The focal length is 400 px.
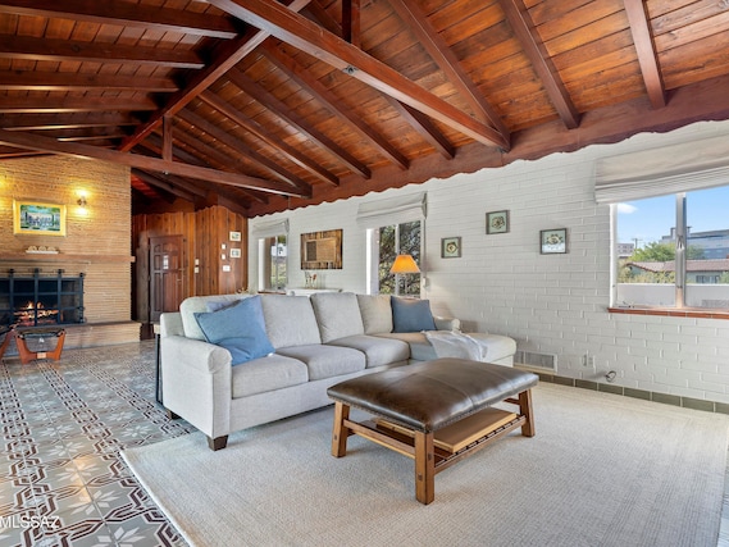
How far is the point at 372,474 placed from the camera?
7.22 ft

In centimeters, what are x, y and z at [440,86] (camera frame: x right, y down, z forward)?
(75, -187, 395)

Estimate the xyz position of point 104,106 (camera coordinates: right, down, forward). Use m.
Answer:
(-3.11, -1.99, 4.66)

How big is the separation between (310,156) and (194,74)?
210cm

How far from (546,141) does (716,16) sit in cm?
152

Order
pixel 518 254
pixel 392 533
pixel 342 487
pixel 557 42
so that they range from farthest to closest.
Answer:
pixel 518 254
pixel 557 42
pixel 342 487
pixel 392 533

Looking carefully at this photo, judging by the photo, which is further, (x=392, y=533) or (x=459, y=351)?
(x=459, y=351)

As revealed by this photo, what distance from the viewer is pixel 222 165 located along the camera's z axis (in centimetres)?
718

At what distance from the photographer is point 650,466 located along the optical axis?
2.32 metres

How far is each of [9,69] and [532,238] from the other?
5388 mm

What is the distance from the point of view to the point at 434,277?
17.0 feet

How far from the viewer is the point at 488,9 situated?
122 inches

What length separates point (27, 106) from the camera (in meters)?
4.07

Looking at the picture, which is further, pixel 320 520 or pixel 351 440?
pixel 351 440

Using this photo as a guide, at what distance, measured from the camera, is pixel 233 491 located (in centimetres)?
201

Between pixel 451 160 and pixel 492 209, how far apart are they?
2.76 feet

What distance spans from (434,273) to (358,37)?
2.97 m

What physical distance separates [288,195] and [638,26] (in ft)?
18.4

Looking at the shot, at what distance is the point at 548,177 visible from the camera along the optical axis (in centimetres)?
415

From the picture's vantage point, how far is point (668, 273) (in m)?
3.62

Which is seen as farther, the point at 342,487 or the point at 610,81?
the point at 610,81

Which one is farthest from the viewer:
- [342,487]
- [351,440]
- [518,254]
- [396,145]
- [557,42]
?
[396,145]

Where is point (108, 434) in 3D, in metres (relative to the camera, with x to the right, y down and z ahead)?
(-1.79, 1.13, 2.73)
